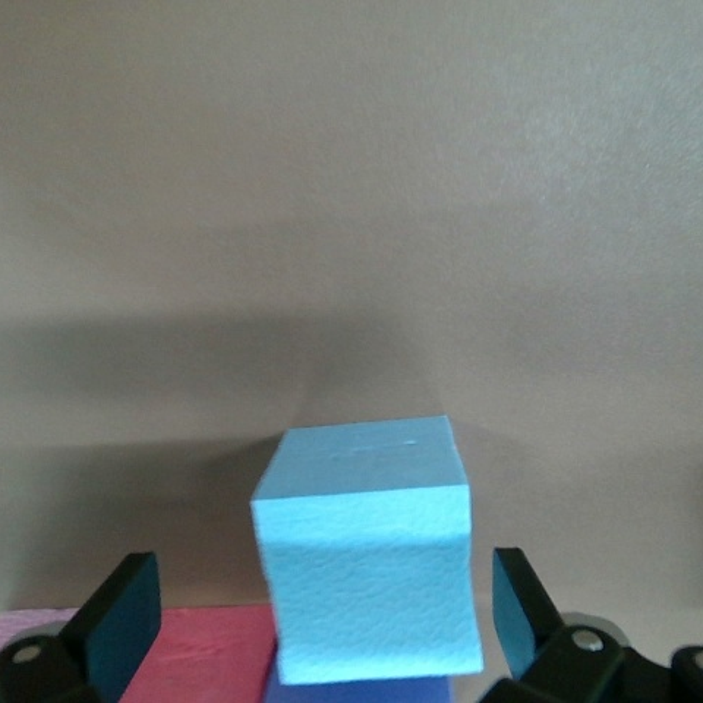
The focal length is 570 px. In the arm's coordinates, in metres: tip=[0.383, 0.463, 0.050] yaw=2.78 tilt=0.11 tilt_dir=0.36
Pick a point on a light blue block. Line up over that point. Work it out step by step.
Light blue block: at (362, 506)
Where the gripper would land: (326, 560)
Offset right in the image ≈ 0.011 m
Offset up in the image ≈ 0.024 m
Image right, in the arm's axes = (cos(yaw), sin(yaw)) = (cos(2.78), sin(2.78)) = (-0.935, 0.354)
Image up, in the arm's axes = (-sin(yaw), cos(yaw)) = (-0.354, -0.935)
Move = offset right × image right + offset up × image up = 0.011 × (-0.935, 0.354) + 0.024 × (-0.354, -0.935) = (-0.019, -0.019) m
Goal = tip + move = (0.383, 0.463) + (-0.019, -0.019) = (0.364, 0.444) m
Distance to move = √((-0.019)² + (-0.019)²) = 0.027 m
Lined up before the move (within 0.02 m)? 0.027 ≥ 0.02, so no
